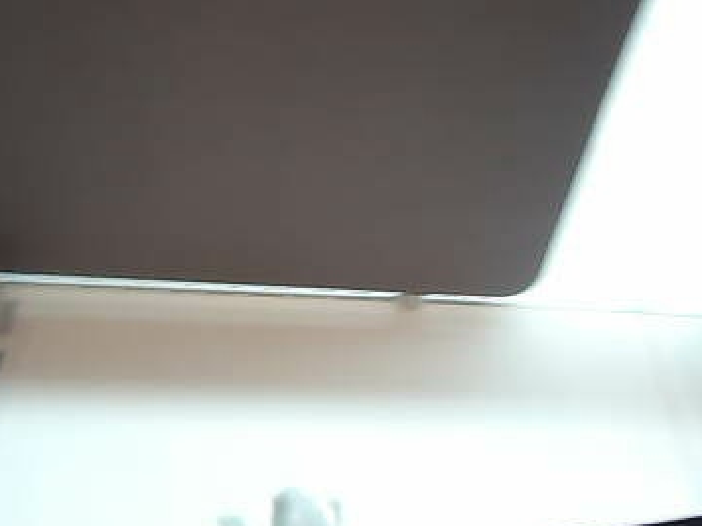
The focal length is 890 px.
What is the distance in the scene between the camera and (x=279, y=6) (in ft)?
1.767

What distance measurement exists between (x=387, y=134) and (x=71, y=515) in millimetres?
335

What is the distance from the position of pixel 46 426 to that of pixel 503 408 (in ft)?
1.126

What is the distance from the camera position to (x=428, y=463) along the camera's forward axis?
0.662m

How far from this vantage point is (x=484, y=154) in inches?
24.85

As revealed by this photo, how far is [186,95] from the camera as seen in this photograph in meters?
0.585

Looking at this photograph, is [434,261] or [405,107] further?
[434,261]

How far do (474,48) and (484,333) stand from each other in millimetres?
273

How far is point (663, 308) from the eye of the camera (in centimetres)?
79.0

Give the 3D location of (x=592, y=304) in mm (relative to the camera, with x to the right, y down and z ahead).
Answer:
(210, 36, 787)

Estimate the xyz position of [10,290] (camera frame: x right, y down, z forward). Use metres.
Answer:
(-0.282, 0.023, 0.742)

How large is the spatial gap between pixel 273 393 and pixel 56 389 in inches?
6.42

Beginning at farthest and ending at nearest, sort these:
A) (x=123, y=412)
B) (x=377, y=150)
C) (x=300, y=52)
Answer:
1. (x=123, y=412)
2. (x=377, y=150)
3. (x=300, y=52)

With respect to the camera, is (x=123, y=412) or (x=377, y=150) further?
(x=123, y=412)

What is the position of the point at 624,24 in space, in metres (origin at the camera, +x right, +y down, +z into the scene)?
(0.170, -0.149, 0.557)

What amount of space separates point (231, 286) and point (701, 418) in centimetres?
39.1

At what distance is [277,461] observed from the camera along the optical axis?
0.652 metres

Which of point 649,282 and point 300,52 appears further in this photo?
point 649,282

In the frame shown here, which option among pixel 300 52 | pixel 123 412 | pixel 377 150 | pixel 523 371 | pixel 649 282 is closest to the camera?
pixel 300 52

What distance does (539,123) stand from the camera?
61.2 cm

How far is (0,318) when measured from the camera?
27.43 inches

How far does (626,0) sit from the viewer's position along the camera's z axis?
21.44 inches

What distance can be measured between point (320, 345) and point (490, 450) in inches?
6.16
